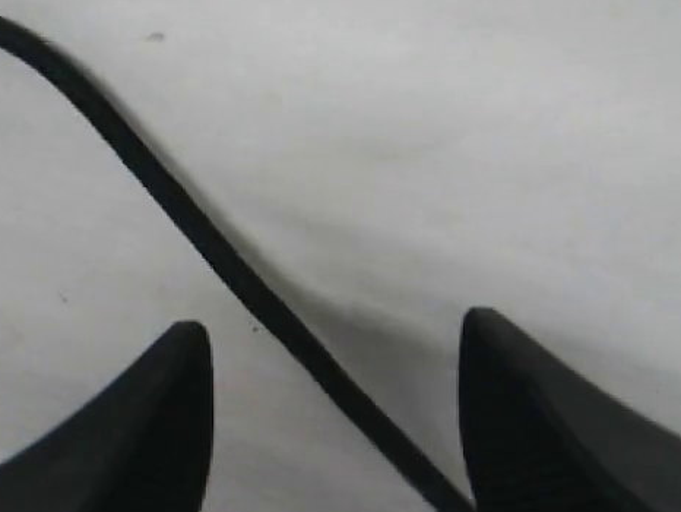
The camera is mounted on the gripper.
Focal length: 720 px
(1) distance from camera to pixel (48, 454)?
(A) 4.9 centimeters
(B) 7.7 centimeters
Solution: B
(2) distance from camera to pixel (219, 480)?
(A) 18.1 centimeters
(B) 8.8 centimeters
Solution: A
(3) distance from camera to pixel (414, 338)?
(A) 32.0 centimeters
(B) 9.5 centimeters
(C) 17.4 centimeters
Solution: C
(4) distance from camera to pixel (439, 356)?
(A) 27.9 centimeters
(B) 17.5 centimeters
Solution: B
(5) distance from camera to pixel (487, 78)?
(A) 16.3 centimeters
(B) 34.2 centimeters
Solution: A
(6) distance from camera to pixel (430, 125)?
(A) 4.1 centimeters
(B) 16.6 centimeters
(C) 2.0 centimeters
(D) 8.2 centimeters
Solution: B
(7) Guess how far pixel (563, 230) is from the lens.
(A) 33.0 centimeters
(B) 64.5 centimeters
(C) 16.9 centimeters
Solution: C
